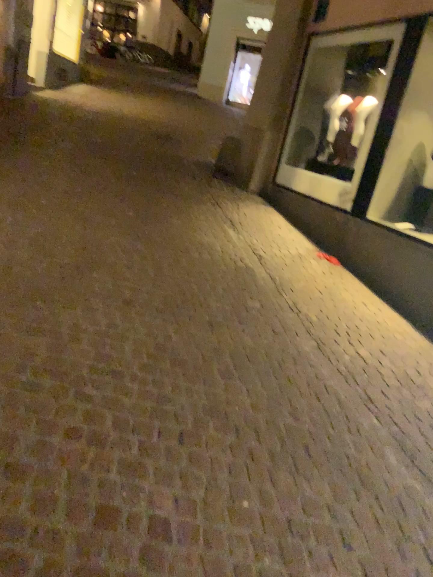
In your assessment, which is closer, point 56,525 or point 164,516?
point 56,525

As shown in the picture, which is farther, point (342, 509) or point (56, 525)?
point (342, 509)

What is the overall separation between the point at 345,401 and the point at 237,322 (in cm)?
85

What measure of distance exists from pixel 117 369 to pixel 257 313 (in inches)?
52.1

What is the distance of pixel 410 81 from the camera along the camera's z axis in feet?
14.0

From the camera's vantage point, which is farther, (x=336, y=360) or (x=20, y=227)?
(x=20, y=227)

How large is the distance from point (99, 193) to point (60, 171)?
23.5 inches

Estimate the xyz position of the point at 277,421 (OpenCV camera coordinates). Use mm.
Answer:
(291, 657, 2262)

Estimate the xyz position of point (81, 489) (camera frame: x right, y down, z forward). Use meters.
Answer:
(-0.44, 0.68, 1.57)

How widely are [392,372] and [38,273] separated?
2.29 metres

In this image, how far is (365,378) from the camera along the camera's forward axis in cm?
289

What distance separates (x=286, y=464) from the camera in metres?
2.01

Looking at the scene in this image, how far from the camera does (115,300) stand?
9.41 ft

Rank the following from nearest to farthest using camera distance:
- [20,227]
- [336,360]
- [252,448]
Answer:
[252,448]
[336,360]
[20,227]

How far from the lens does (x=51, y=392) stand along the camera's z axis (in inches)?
76.9

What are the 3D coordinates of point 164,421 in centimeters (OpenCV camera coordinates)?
(-21, 59, 201)

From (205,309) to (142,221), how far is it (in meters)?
1.53

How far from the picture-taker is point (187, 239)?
428 centimetres

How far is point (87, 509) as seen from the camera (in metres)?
1.51

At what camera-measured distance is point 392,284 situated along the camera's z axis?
422cm

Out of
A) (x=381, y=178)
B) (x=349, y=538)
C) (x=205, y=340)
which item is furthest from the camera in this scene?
(x=381, y=178)

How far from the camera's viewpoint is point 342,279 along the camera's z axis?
4.42 meters

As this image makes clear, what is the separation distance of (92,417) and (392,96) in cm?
407
